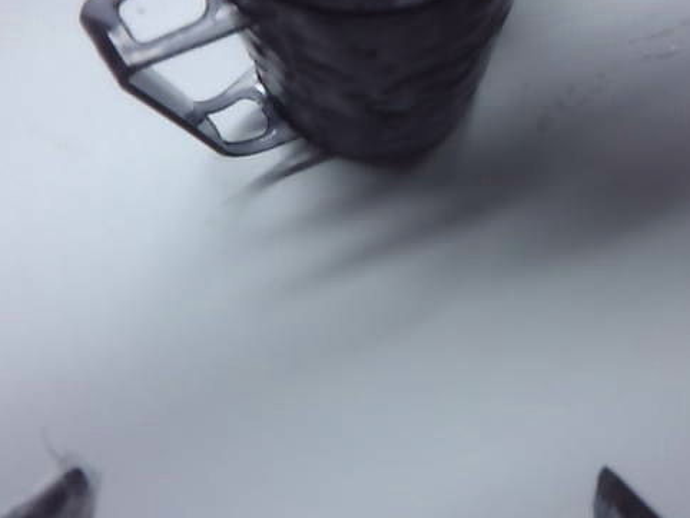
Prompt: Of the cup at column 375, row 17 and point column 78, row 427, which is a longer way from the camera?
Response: point column 78, row 427

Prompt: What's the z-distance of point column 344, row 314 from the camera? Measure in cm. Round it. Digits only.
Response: 21

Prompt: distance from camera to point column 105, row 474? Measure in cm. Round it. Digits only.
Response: 21

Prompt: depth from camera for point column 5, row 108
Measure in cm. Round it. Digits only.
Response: 23

